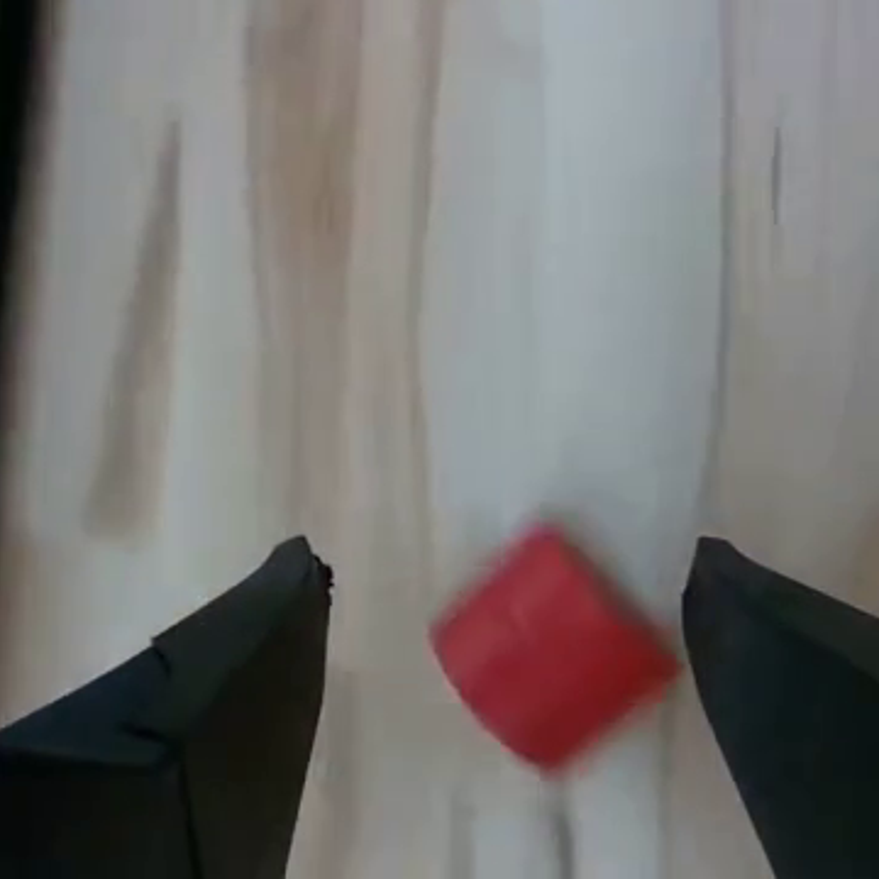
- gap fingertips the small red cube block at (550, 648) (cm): 1.6
